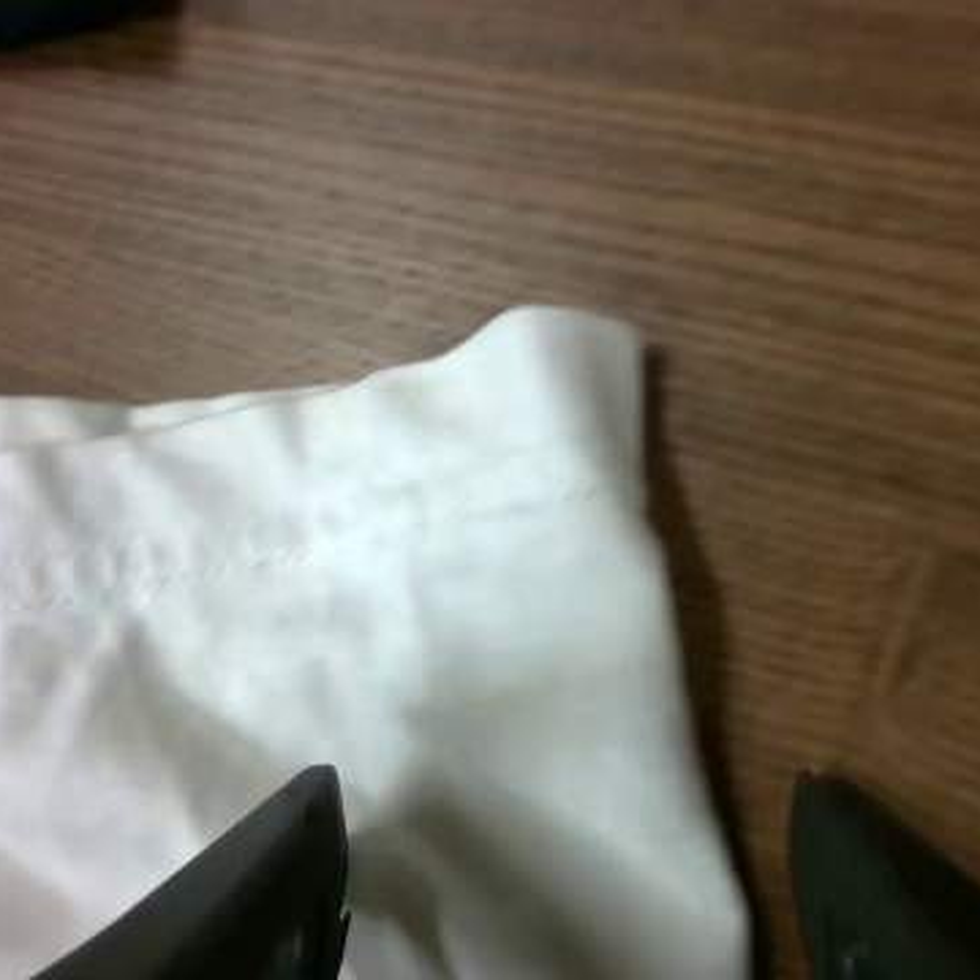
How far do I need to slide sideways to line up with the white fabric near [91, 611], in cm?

left 6.6

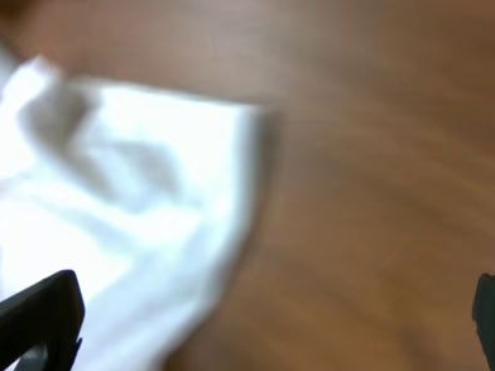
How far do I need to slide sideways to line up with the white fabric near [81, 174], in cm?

left 13.2

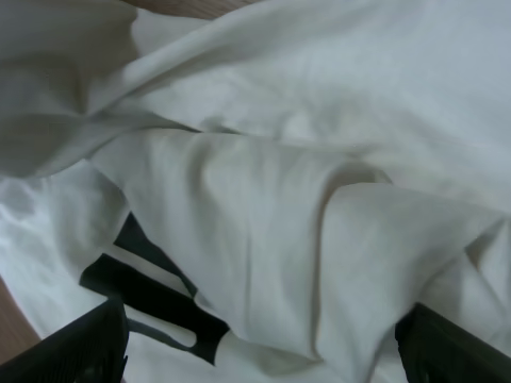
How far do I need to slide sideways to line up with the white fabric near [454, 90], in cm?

right 6.8

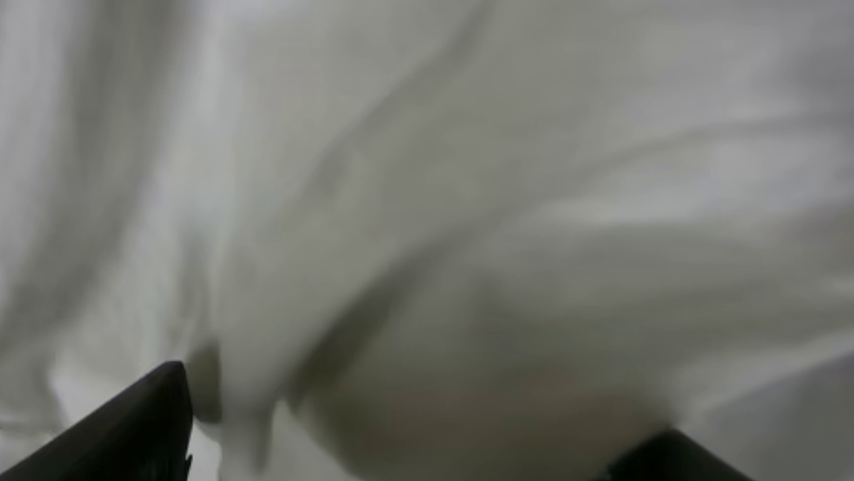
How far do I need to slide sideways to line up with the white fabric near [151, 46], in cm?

left 4.5

